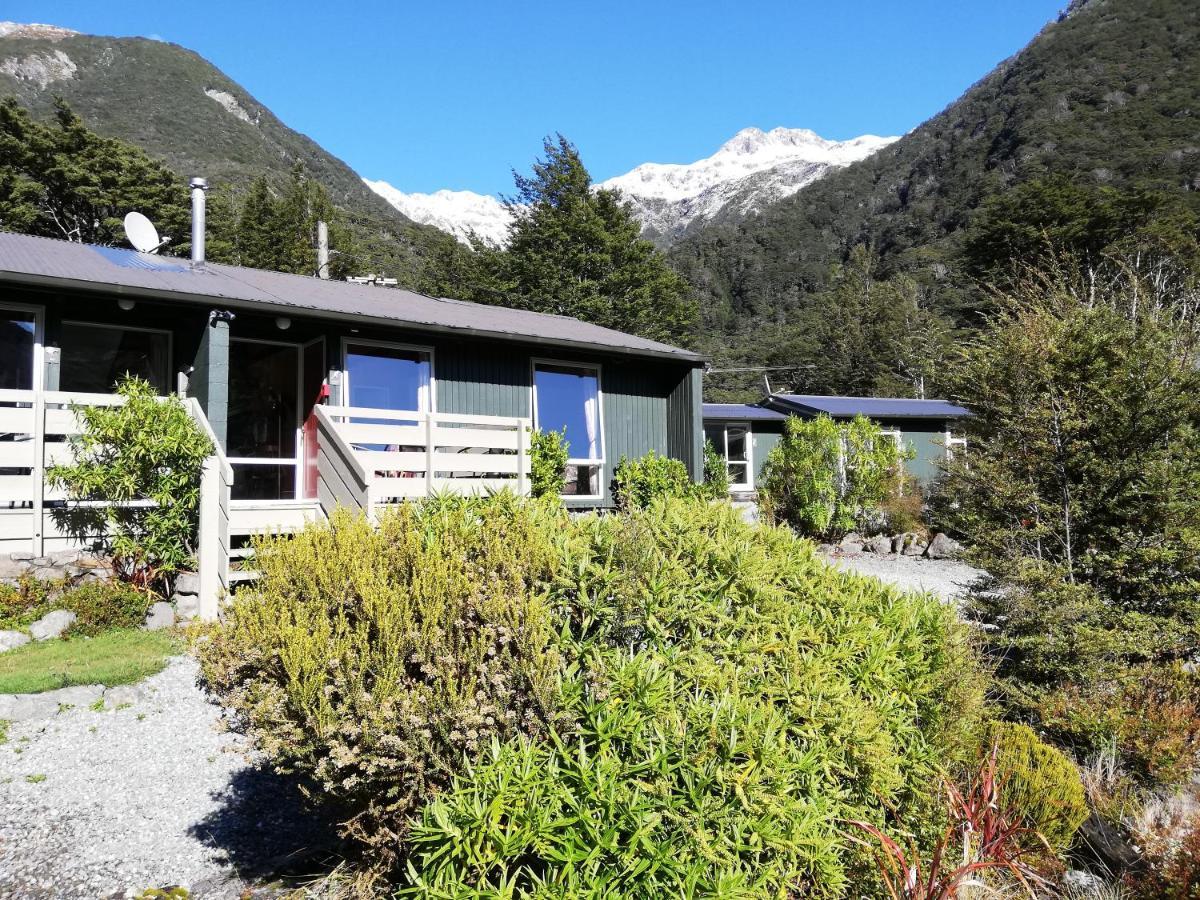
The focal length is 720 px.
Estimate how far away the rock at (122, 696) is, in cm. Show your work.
Opposite edges: (103, 699), (146, 694)
Real size: about 29.8 cm
Size in pixels = sqrt((146 - 103)^2 + (699 - 694)^2) = 43 px
Depth = focal length * real size / size in pixels = 720 * 29.8 / 43 = 499.0 cm
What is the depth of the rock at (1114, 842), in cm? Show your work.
Opposite edges: (1084, 821), (1137, 868)
Real size: about 33.3 cm
Size in pixels = sqrt((1137 - 1084)^2 + (868 - 821)^2) = 71 px
Depth = focal length * real size / size in pixels = 720 * 33.3 / 71 = 337.7 cm
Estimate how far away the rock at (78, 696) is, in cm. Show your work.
Opposite edges: (44, 694), (105, 689)
Real size: about 41.1 cm
Size in pixels = sqrt((105 - 44)^2 + (694 - 689)^2) = 61 px
Depth = focal length * real size / size in pixels = 720 * 41.1 / 61 = 485.1 cm
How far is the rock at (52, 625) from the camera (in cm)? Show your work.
Opposite edges: (32, 638), (74, 612)
Real size: about 42.2 cm
Size in pixels = sqrt((74 - 32)^2 + (638 - 612)^2) = 49 px
Depth = focal length * real size / size in pixels = 720 * 42.2 / 49 = 620.1 cm
